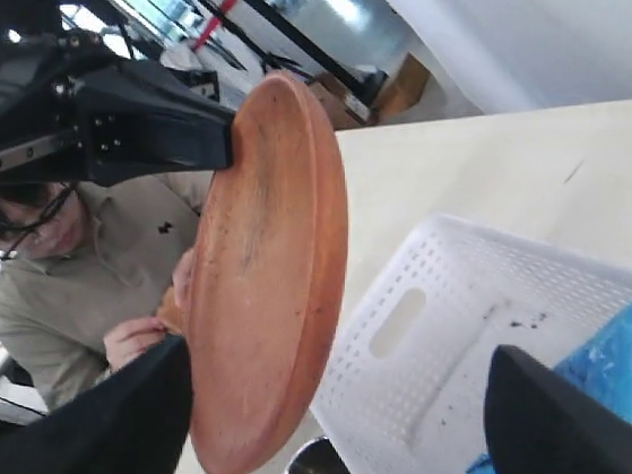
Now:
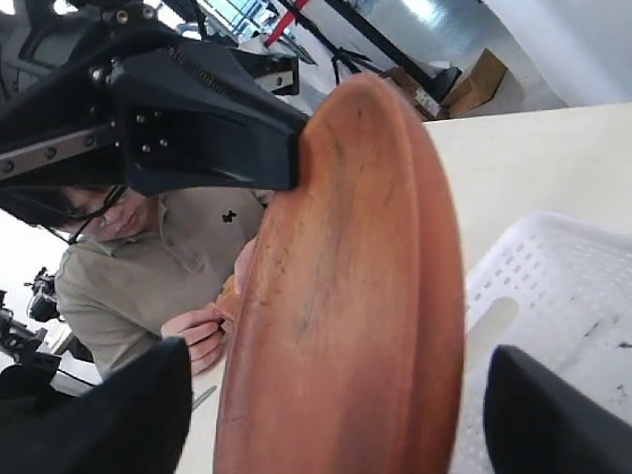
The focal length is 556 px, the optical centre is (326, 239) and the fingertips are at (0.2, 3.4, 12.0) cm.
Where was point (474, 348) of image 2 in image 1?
[391, 335]
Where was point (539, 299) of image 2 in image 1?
[443, 288]
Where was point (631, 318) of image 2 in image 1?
[519, 301]
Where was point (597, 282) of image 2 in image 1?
[489, 271]
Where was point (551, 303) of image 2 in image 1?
[453, 292]
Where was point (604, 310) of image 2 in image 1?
[497, 295]
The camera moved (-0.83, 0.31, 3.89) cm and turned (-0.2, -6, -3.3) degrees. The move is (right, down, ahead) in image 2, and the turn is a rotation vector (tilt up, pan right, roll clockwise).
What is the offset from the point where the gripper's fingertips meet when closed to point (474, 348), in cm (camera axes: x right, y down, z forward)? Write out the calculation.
Match in image 1: (391, 335)
Lens distortion: small
Without the rotation = (391, 335) rotated by (0.2, 6, 3.3) degrees = (445, 340)
Shift in x = 445 - 474 = -29 px
Pixels from centre = 445 - 326 = 119 px
Depth = (focal length * move right - pixels from centre * move ahead) / shift = (556 * (-0.83) - 119 * 3.89) / (-29) = (-461.48 - 462.91) / (-29) = -924.39 / (-29) = 31.9 cm
Right of the camera = (x - centre x) * depth / focal length = (474 - 326) * 31.9 / 556 = 8.5 cm
Down from the camera = (y - centre y) * depth / focal length = (348 - 239) * 31.9 / 556 = 6.3 cm
Offset = (right, down, depth) - fingertips = (8.5, 6.3, 31.9) - (0.2, 3.4, 12.0) = (8.3, 2.9, 19.9) cm
Is that point where the fingertips would close? no
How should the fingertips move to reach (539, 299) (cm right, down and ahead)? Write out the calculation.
Match in image 1: (443, 288)
Lens distortion: small
Without the rotation = (443, 288) rotated by (0.2, 6, 3.3) degrees = (502, 296)
Shift in x = 502 - 539 = -37 px
Pixels from centre = 502 - 326 = 176 px
Depth = (focal length * move right - pixels from centre * move ahead) / shift = (556 * (-0.83) - 176 * 3.89) / (-37) = (-461.48 - 684.64) / (-37) = -1146.12 / (-37) = 31.0 cm
Right of the camera = (x - centre x) * depth / focal length = (539 - 326) * 31.0 / 556 = 11.9 cm
Down from the camera = (y - centre y) * depth / focal length = (299 - 239) * 31.0 / 556 = 3.3 cm
Offset = (right, down, depth) - fingertips = (11.9, 3.3, 31.0) - (0.2, 3.4, 12.0) = (11.7, -0.1, 19.0) cm
Is that point where the fingertips would close? no
